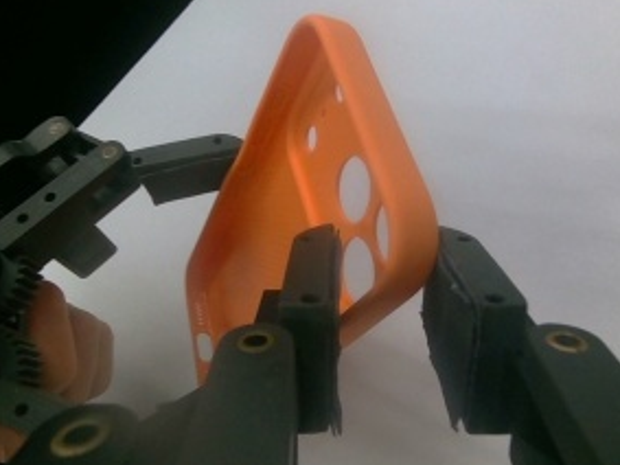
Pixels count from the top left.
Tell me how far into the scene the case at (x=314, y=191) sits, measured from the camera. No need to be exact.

131 millimeters

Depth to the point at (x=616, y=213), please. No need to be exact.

202 millimeters

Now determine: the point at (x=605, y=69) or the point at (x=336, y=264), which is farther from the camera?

the point at (x=605, y=69)

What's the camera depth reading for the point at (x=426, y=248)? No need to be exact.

84 millimeters

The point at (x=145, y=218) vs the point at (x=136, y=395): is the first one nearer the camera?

no

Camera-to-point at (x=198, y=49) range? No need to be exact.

455 millimeters

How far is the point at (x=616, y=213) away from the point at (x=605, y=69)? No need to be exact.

90 millimeters

